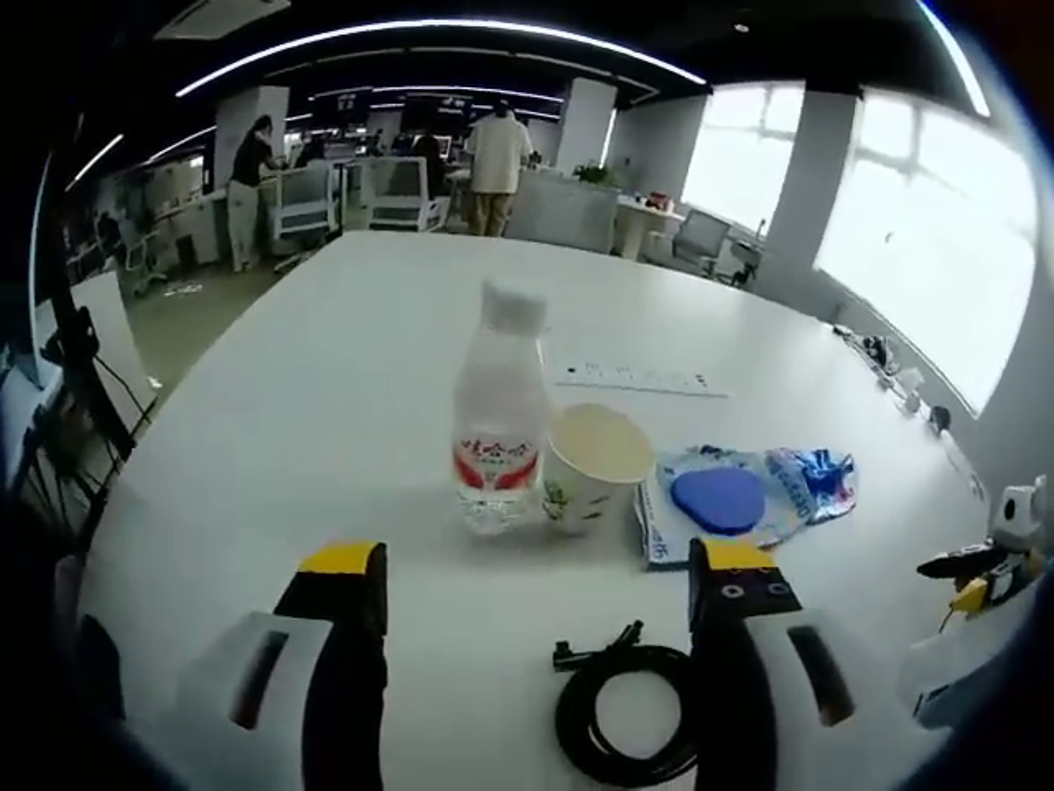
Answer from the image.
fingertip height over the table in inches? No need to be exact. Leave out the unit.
5

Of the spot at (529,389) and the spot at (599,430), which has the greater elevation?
spot at (529,389)

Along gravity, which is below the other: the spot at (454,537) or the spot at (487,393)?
spot at (454,537)

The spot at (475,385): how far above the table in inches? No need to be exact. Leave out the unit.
5

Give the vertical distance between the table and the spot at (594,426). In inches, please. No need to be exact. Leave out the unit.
3

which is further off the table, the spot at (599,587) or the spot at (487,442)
spot at (487,442)

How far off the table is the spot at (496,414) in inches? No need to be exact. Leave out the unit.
5

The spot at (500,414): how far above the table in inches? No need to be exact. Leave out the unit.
5

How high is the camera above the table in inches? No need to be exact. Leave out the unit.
9

